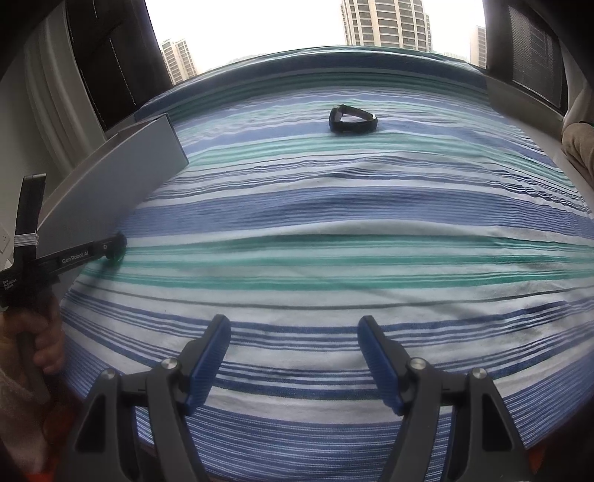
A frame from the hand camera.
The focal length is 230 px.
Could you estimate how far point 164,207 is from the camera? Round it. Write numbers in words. twenty-five centimetres
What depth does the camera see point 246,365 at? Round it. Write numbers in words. twelve centimetres
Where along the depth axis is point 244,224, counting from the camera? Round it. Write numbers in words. twenty centimetres
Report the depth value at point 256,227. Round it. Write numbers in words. twenty centimetres
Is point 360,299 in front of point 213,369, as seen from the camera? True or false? false
